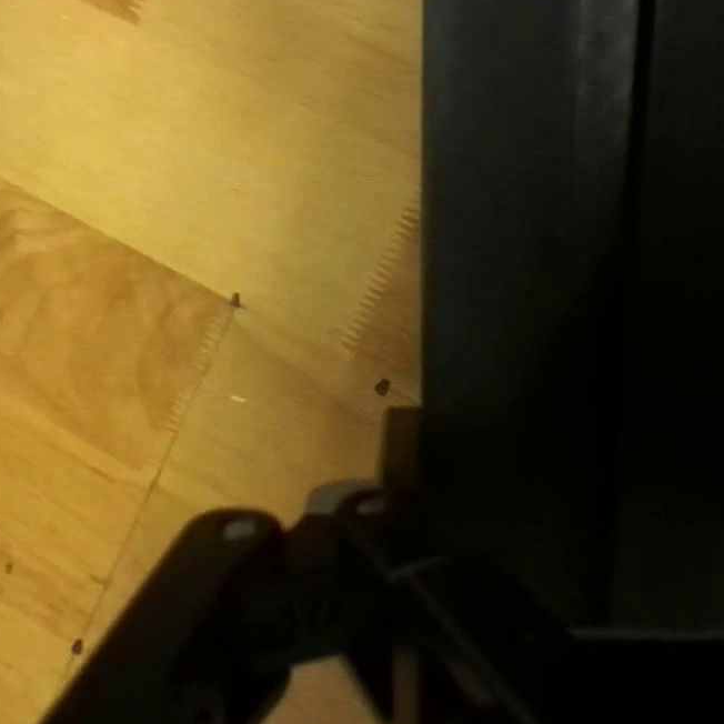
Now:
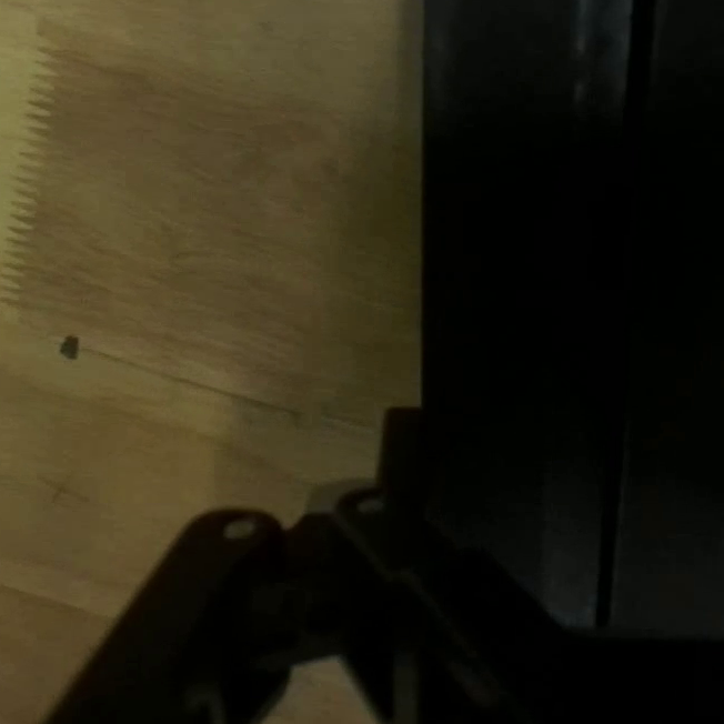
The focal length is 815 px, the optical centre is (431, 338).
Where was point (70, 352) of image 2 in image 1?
[381, 390]
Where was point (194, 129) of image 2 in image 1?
hidden
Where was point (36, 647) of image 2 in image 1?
hidden
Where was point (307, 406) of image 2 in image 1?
hidden
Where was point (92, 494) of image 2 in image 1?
hidden
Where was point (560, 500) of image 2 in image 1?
moved
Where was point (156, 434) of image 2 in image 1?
hidden
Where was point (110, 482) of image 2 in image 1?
hidden
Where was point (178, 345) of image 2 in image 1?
hidden
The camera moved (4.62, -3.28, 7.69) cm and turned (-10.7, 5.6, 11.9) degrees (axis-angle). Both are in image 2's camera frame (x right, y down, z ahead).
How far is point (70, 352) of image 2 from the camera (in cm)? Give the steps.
In image 1: (381, 390)
Lens distortion: small
Without the rotation = (381, 390) rotated by (10.7, -5.6, -11.9) degrees = (296, 256)
Disparity in x = 296 - 70 = 226 px
Pixels from centre = 296 - 431 = -135 px
Depth = (focal length * move right - pixels from centre * move ahead) / disparity = (815 * 4.62 - (-135) * 7.69) / 226 = (3765.3 - (-1038.15)) / 226 = 4803.45 / 226 = 21.3 cm
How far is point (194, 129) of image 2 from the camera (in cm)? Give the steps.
In image 1: hidden, so can't triangulate
Estimated depth ~ 19.8 cm
